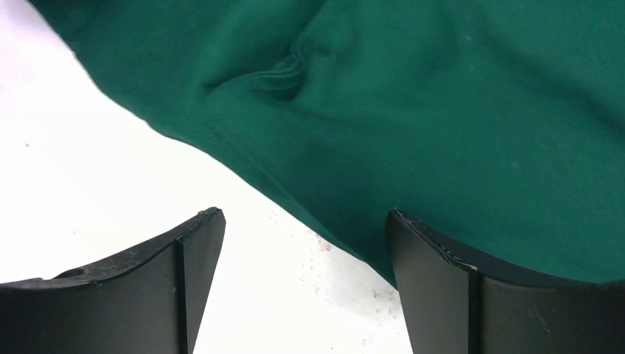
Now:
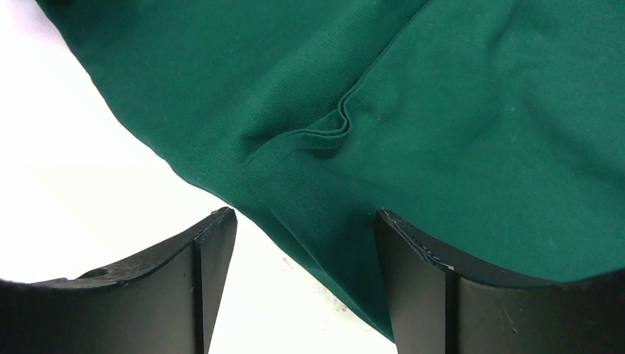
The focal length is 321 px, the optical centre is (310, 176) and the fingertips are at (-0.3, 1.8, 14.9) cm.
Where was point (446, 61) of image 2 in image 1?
out of view
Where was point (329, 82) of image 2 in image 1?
[281, 26]
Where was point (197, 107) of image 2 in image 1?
[167, 63]
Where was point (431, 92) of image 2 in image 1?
[383, 27]
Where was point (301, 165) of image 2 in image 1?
[264, 107]
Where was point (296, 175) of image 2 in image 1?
[260, 118]
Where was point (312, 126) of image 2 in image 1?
[269, 69]
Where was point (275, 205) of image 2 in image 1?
[242, 145]
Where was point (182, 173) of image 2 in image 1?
[156, 125]
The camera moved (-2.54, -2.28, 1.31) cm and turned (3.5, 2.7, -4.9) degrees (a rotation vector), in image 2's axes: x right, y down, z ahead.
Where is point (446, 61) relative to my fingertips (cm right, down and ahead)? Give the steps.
Match in image 1: out of view, so can't triangulate
Depth by eye ≈ 16.9 cm
Right of the camera = (x - centre x) × depth / focal length = (446 - 310) × 16.9 / 321 = 7.2 cm
Down from the camera = (y - centre y) × depth / focal length = (61 - 176) × 16.9 / 321 = -6.1 cm
From the fingertips = (right, down, depth) - fingertips = (7.2, -6.1, 16.9) - (-0.3, 1.8, 14.9) = (7.5, -7.9, 2.0) cm
Between the fingers? no
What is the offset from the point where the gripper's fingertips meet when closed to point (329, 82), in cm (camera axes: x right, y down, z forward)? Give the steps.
Match in image 1: (281, 26)
Lens distortion: small
Corrected for the turn = (281, 26) rotated by (-3.5, -2.7, 4.9) degrees = (278, 46)
Disparity in x = 278 - 329 = -51 px
Pixels from centre = 278 - 310 = -32 px
Depth = (focal length × move right - pixels from centre × move ahead) / disparity = (321 × (-2.54) - (-32) × 1.31) / (-51) = (-815.34 - (-41.92)) / (-51) = -773.42 / (-51) = 15.2 cm
Right of the camera = (x - centre x) × depth / focal length = (329 - 310) × 15.2 / 321 = 0.9 cm
Down from the camera = (y - centre y) × depth / focal length = (82 - 176) × 15.2 / 321 = -4.5 cm
From the fingertips = (right, down, depth) - fingertips = (0.9, -4.5, 15.2) - (-0.3, 1.8, 14.9) = (1.2, -6.3, 0.3) cm
Between the fingers? no
